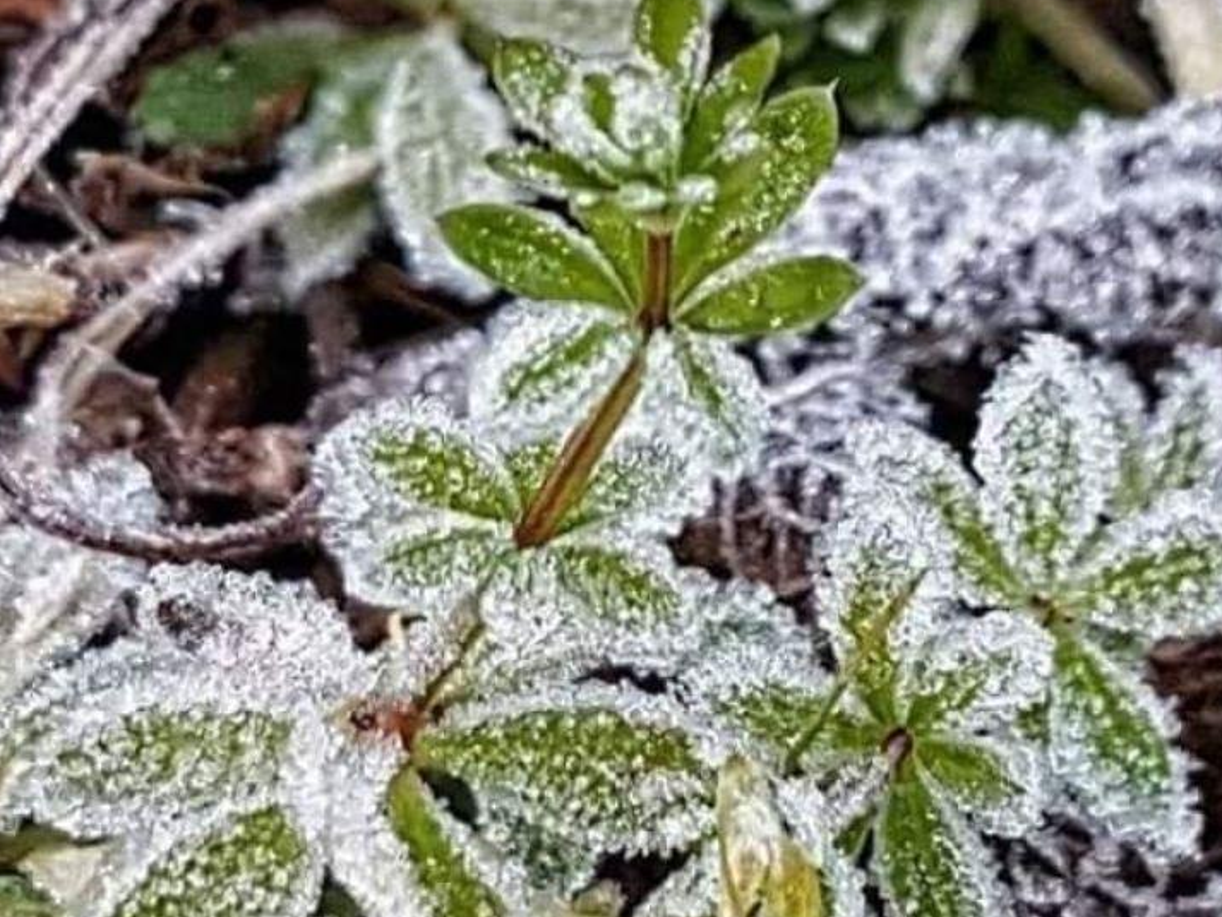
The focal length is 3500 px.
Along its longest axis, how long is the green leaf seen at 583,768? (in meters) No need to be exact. roughly 0.01 meters
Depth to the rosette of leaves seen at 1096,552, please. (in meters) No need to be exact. roughly 0.15 meters
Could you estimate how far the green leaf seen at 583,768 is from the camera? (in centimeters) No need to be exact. roughly 14 centimeters
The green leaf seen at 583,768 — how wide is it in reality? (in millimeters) roughly 6 millimeters
